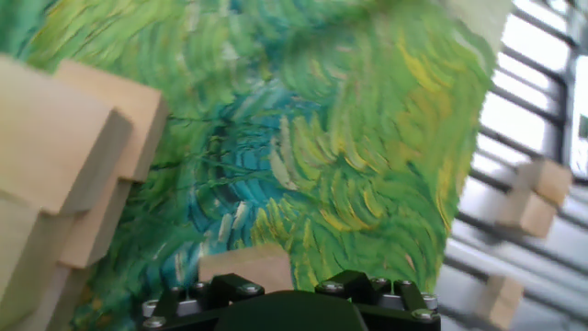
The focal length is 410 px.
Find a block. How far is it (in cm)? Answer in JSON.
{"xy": [64, 129], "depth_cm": 19.3}
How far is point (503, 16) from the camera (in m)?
0.388
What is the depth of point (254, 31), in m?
0.333
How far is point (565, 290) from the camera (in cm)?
38.3
